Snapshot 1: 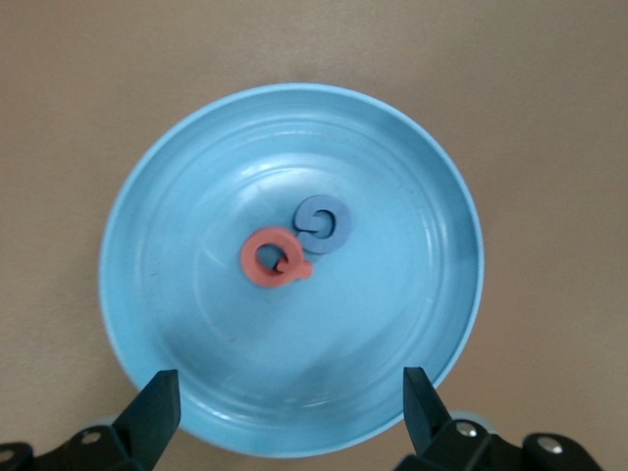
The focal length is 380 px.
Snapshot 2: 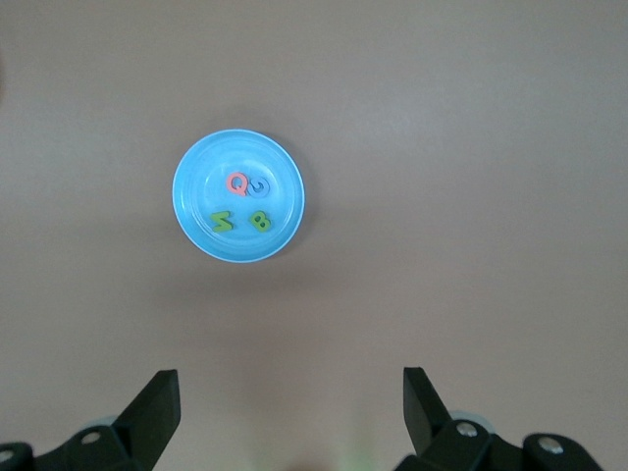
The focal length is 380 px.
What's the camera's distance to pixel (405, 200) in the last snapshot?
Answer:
approx. 57 cm
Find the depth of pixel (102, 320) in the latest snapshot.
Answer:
approx. 64 cm
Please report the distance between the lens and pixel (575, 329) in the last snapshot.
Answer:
approx. 60 cm
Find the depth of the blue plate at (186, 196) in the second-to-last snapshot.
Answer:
approx. 20 cm
